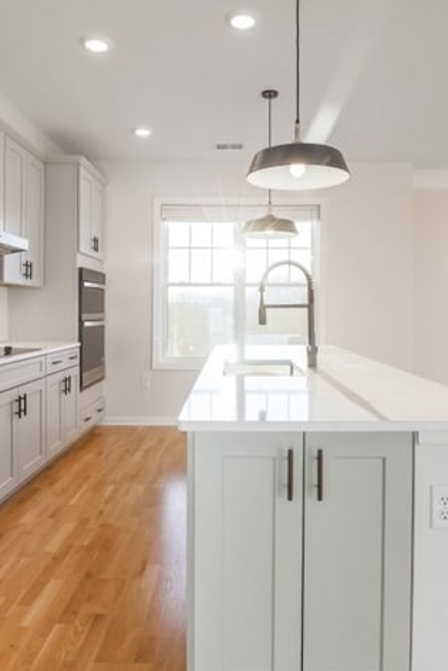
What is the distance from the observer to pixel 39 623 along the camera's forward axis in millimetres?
2040

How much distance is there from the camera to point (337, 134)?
14.6 ft

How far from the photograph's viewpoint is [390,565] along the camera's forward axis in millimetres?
1420

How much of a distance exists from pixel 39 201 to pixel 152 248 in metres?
1.29

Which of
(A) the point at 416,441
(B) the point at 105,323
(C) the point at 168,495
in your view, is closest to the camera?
(A) the point at 416,441

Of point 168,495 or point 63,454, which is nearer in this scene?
point 168,495

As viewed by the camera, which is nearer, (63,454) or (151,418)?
(63,454)

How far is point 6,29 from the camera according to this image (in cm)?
272

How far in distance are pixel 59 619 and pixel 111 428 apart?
126 inches

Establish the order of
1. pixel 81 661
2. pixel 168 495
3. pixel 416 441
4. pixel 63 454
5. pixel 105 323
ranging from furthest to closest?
pixel 105 323
pixel 63 454
pixel 168 495
pixel 81 661
pixel 416 441

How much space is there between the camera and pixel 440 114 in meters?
4.00

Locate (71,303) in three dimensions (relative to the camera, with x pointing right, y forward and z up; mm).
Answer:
(-1296, 4422, 283)

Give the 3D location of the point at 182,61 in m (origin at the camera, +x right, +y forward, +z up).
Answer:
(-0.25, 3.09, 1.68)

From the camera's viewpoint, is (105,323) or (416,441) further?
(105,323)

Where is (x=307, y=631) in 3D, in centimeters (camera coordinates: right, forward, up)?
(23, 145, -81)

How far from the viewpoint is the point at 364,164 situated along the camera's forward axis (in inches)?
207

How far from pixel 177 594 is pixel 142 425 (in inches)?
124

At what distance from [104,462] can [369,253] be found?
10.8 ft

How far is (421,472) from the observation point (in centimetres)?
139

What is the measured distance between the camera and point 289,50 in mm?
2918

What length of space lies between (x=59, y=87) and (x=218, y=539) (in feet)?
10.6

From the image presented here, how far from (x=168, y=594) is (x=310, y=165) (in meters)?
1.82

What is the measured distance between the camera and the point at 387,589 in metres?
1.43
